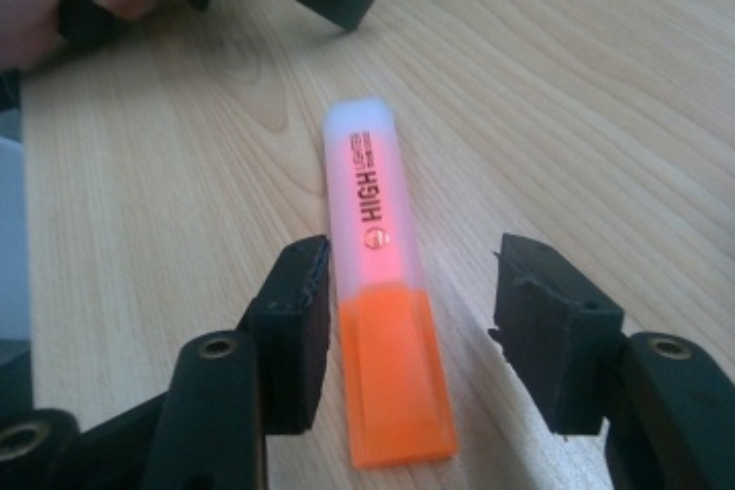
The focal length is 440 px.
Query: Check whether the width of the highlighter is under 4.9 cm. Write 1 for yes and 0 for no.
Result: 1
Query: Give me the depth of the highlighter. Tell me briefly.
Result: The highlighter lies at roughly 11.3 cm from the camera.
